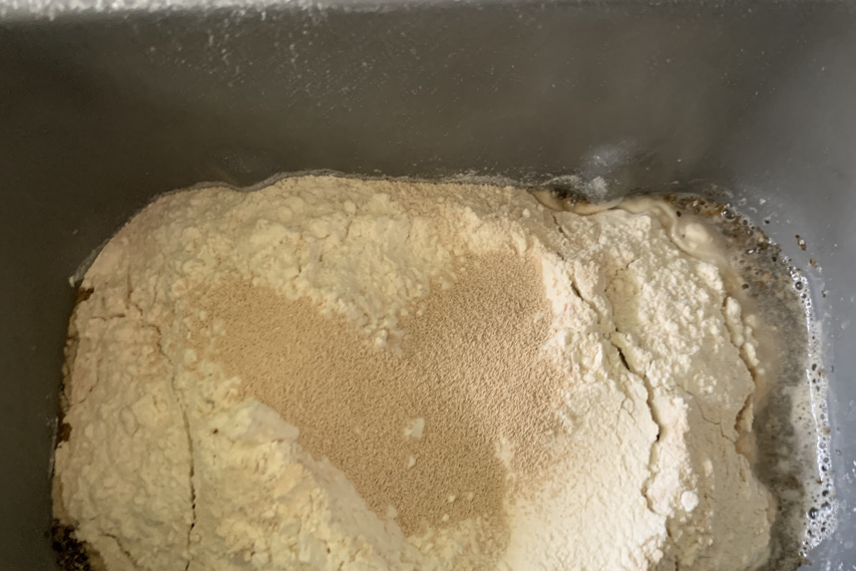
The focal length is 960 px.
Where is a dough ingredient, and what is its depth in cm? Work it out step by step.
Position in the image: (413, 412)
Endpoints: (64, 401), (747, 427)
Apparent size = √((747 - 64)² + (427 - 401)²) = 683 px
Real size ≈ 15.0 cm
Distance = focal length × real size / apparent size = 960 × 15.0 / 683 = 21.1 cm
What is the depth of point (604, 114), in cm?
22.9
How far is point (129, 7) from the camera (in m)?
0.197
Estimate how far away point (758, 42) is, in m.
0.214
